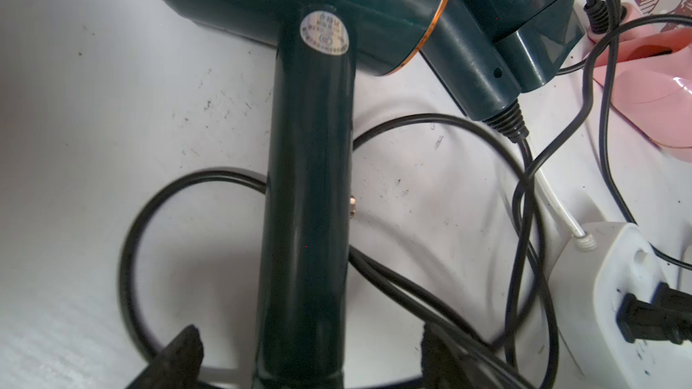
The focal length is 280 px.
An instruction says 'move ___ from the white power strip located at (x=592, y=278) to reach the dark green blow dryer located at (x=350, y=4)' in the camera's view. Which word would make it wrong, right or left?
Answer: right
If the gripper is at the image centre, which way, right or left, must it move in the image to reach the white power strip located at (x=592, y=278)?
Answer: right
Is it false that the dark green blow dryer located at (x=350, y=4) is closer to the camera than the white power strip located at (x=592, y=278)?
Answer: no
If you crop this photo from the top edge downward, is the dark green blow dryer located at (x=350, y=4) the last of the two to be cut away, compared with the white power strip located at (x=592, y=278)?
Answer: no
